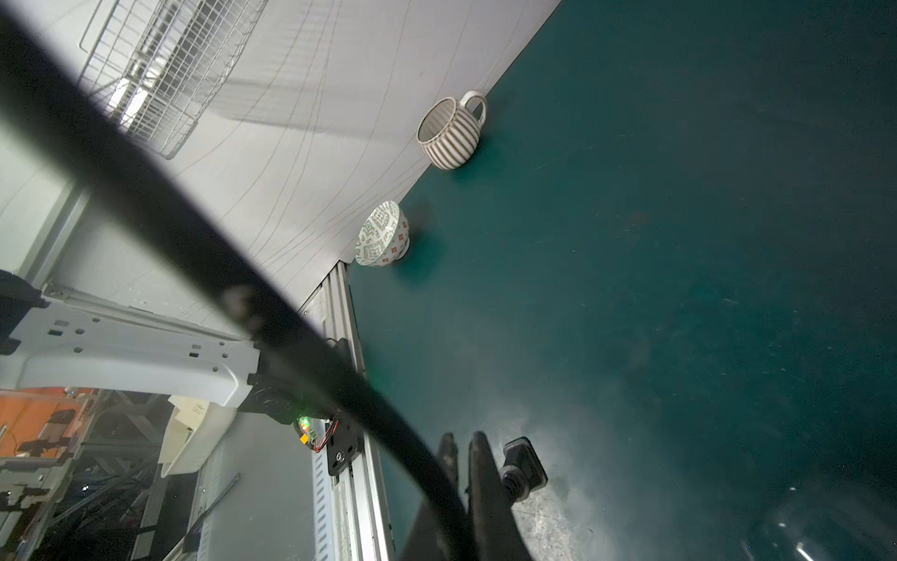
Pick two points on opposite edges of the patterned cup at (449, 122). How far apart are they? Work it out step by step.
Physical size ≈ 10.9 cm
Edge pixels: (430, 108), (477, 143)
Apparent size = sqrt((477 - 430)^2 + (143 - 108)^2) = 59 px
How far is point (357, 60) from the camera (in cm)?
54.1
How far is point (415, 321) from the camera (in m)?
0.489
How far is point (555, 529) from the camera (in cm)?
26.5
